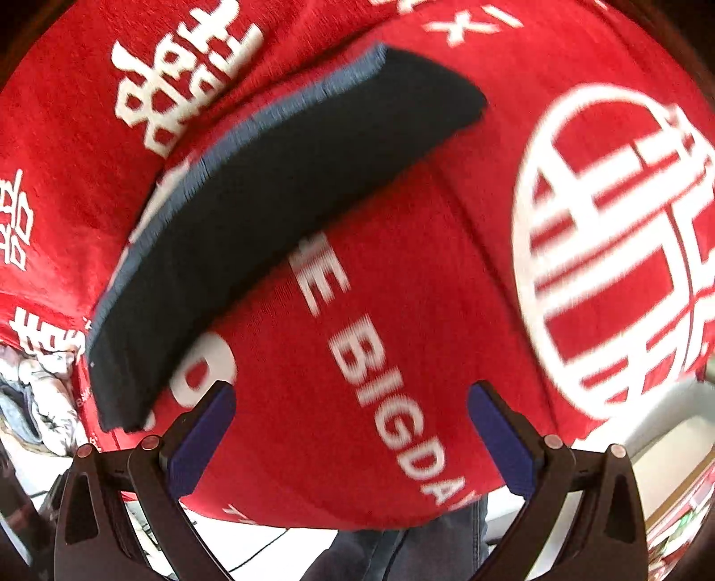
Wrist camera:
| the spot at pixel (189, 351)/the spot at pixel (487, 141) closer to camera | The spot at pixel (487, 141) |
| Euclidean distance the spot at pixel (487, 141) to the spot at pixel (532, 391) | 0.186 metres |
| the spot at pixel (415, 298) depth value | 0.184 metres |
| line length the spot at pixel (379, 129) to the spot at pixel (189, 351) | 0.264 metres |
